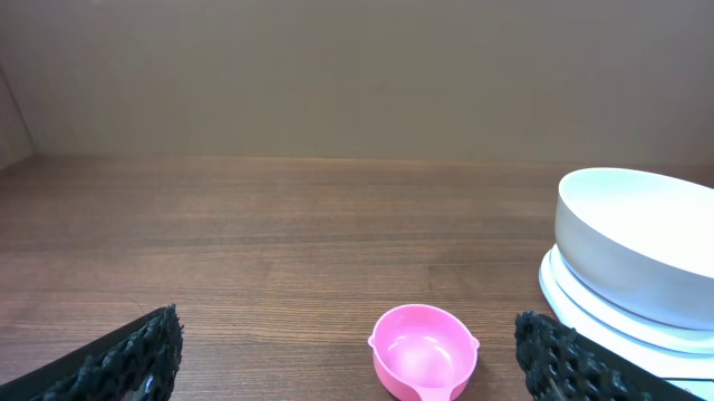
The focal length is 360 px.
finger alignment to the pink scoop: Right 5 cm and down 16 cm
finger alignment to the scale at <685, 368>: Right 24 cm and down 15 cm
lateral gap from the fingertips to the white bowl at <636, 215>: Right 28 cm
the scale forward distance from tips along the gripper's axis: 11 cm
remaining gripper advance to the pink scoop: 14 cm
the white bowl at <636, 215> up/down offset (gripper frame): Down 10 cm
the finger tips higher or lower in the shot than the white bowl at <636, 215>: Lower
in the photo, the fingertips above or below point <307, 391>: Above
